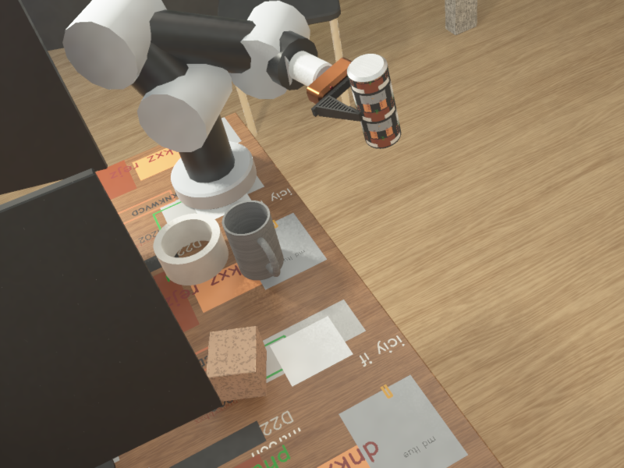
> Could you estimate how far the spot at pixel (456, 181) is from the camera?
About 216 cm.
> Which is at less depth: the box at (237, 363) or the spot at pixel (164, 182)?
The box at (237, 363).
> From this vantage point, how far off is the spot at pixel (72, 108)?
About 85 cm.
> what's the real distance the box at (237, 363) to the spot at pixel (456, 181)
About 156 cm.
